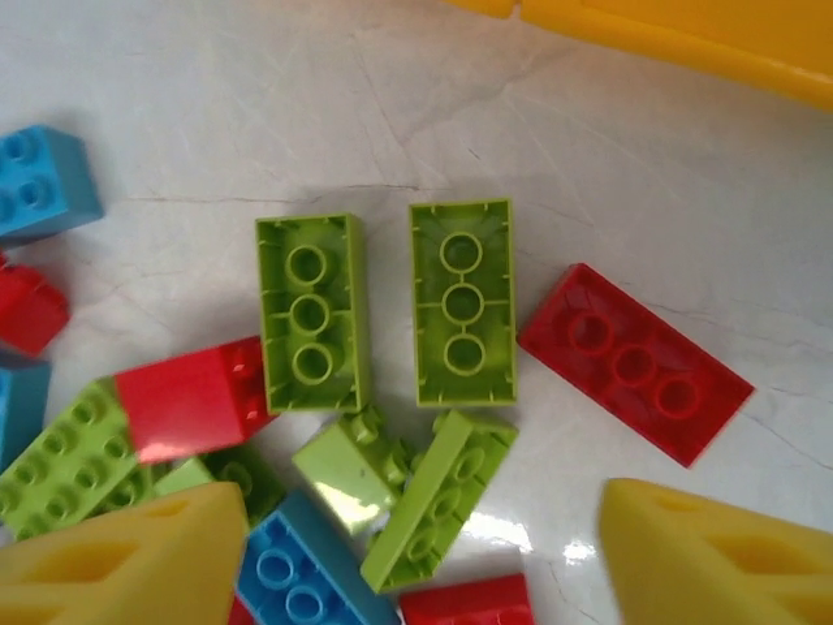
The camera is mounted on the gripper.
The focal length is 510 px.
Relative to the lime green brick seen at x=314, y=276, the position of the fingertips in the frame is lower.
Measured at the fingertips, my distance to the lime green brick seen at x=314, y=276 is 99 millimeters.
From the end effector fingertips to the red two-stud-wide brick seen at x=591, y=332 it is 89 millimeters.
